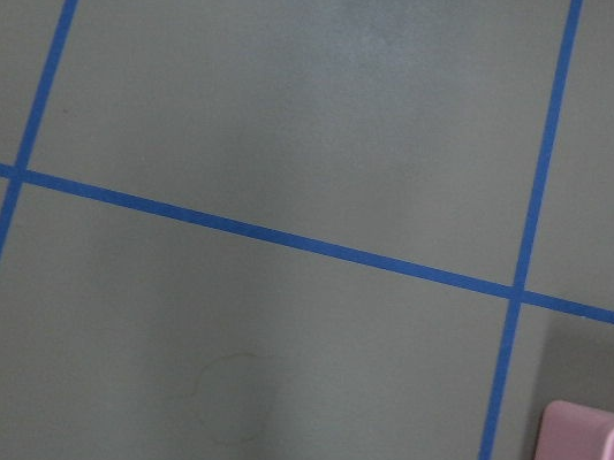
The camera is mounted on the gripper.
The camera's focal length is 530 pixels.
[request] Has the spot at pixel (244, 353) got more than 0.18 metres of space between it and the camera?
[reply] Yes
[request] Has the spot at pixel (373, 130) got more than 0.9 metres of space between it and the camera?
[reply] No
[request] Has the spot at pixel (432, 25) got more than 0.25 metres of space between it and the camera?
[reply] Yes
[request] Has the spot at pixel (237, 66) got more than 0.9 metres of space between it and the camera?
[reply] No
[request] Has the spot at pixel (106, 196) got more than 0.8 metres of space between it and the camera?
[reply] No
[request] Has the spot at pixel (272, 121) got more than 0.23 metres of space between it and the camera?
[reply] Yes
